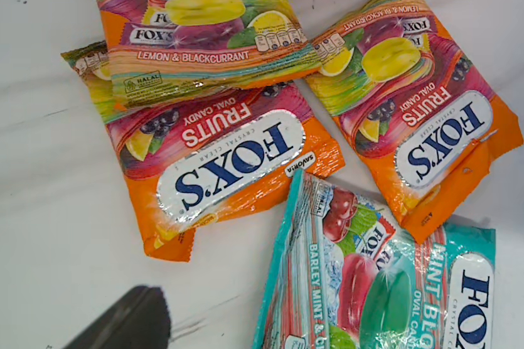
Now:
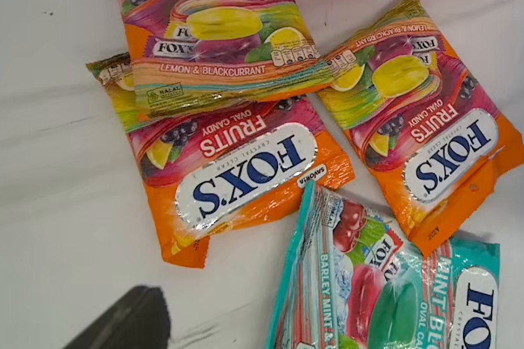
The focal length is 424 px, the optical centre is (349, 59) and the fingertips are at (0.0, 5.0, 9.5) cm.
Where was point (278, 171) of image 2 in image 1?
[265, 159]
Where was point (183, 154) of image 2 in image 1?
[164, 145]
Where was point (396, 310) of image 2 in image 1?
[389, 299]
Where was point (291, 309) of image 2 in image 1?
[279, 302]
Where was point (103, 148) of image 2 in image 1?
[81, 140]
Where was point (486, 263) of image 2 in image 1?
[482, 249]
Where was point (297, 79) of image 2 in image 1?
[282, 64]
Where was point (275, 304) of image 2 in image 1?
[264, 296]
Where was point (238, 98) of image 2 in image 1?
[221, 86]
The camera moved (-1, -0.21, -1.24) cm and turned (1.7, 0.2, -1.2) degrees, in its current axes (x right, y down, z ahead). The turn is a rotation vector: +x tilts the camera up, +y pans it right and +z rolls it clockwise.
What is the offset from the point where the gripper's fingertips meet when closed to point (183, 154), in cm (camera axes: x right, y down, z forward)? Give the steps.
In image 1: (164, 145)
Lens distortion: small
Without the rotation = (164, 145) rotated by (-1.7, -0.2, 1.2) degrees = (159, 154)
Parallax in x = 159 − 183 = -24 px
Pixels from centre = 159 − 349 = -190 px
Depth = (focal length × move right − pixels from centre × move ahead) ÷ parallax = (424 × (-1) − (-190) × (-1.24)) ÷ (-24) = (-424 − 235.6) ÷ (-24) = -659.6 ÷ (-24) = 27.5 cm
Right of the camera ≈ -10.8 cm
Down from the camera ≈ 5.8 cm
From the fingertips = (right, down, depth) − fingertips = (-10.8, 5.8, 27.5) − (0.0, 5.0, 9.5) = (-10.8, 0.8, 18.0) cm
Between the fingers? no
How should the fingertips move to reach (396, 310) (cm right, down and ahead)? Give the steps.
In image 1: (389, 299)
Lens distortion: small
Without the rotation = (389, 299) rotated by (-1.7, -0.2, 1.2) degrees = (383, 317)
Parallax in x = 383 − 396 = -13 px
Pixels from centre = 383 − 349 = 34 px
Depth = (focal length × move right − pixels from centre × move ahead) ÷ parallax = (424 × (-1) − 34 × (-1.24)) ÷ (-13) = (-424 − (-42.16)) ÷ (-13) = -381.84 ÷ (-13) = 29.4 cm
Right of the camera ≈ 3.3 cm
Down from the camera ≈ 16.3 cm
From the fingertips = (right, down, depth) − fingertips = (3.3, 16.3, 29.4) − (0.0, 5.0, 9.5) = (3.3, 11.3, 19.9) cm
Between the fingers? no
